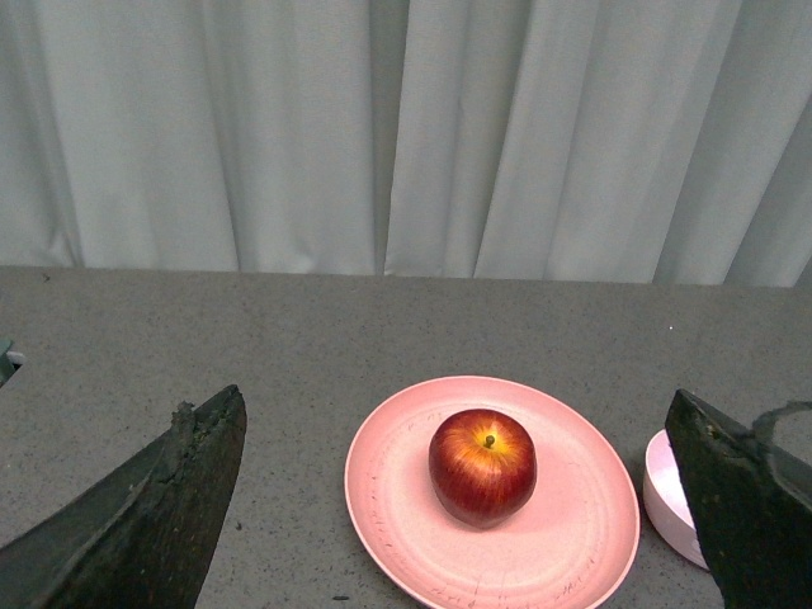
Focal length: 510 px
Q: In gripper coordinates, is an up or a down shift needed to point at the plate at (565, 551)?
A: Down
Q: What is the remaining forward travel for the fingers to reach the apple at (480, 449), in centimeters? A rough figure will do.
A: 18 centimeters
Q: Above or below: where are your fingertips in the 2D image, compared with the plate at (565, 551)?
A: Above
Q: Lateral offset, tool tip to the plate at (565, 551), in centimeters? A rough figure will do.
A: 11 centimeters right
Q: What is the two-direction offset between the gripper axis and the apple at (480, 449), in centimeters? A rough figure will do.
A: 4 centimeters right and 20 centimeters down
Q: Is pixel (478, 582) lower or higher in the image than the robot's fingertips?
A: Lower
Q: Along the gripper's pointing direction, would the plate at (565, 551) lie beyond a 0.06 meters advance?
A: Yes
